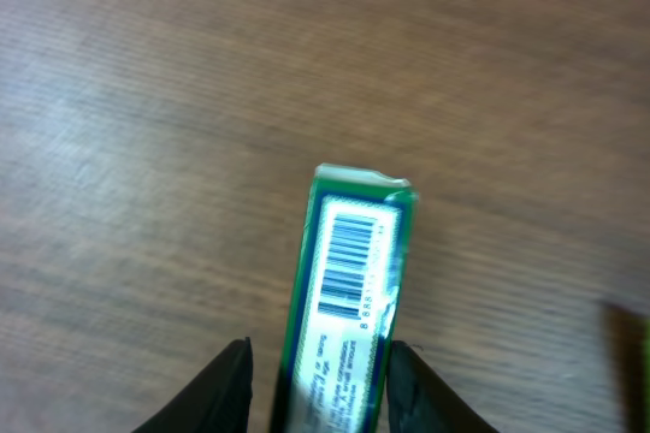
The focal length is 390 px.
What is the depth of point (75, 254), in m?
0.121
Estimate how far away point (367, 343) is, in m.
0.083
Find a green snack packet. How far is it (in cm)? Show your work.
Position in the image: (344, 298)
Opposite edges: (293, 296), (394, 313)
Size in the image = sqrt((394 - 293)**2 + (313 - 296)**2) = 102 px
Real size ~ 2.2 cm
Distance = focal length * real size / size in the image = 390 * 2.2 / 102 = 8.4 cm
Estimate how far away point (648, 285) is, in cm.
12.6
